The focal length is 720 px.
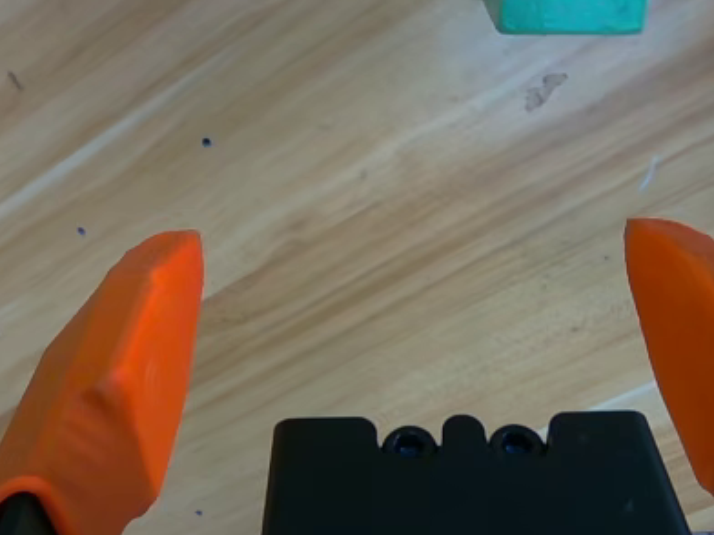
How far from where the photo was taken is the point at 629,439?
0.076 m

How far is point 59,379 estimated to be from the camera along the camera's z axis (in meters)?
0.097

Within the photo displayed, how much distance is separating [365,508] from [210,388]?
0.881 feet

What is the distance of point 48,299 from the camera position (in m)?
0.306

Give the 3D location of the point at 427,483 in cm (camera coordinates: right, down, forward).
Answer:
(0.7, 2.1, 7.3)

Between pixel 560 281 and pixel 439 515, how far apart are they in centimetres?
23.2

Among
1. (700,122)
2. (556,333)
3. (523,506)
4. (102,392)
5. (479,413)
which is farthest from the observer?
(479,413)

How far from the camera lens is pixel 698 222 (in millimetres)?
271

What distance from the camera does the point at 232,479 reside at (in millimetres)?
361

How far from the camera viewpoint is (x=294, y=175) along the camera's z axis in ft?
0.880

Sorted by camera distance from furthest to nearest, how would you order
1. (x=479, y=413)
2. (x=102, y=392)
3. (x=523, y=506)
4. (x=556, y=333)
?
(x=479, y=413) → (x=556, y=333) → (x=102, y=392) → (x=523, y=506)

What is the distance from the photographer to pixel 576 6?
0.190 metres

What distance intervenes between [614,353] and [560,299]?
0.128 ft

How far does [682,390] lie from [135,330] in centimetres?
8.6

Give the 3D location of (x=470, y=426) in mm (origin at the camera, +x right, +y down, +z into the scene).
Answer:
(13, 18, 84)

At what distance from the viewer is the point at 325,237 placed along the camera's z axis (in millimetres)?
282

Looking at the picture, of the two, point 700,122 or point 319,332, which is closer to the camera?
point 700,122

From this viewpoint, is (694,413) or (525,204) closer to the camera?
(694,413)

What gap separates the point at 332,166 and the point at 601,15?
11.1 centimetres

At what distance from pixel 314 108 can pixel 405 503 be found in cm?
20.0

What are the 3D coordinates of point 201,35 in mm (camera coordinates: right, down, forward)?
(-53, -79, 240)

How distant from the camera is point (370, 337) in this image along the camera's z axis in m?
0.308

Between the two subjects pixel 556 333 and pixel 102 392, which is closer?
pixel 102 392
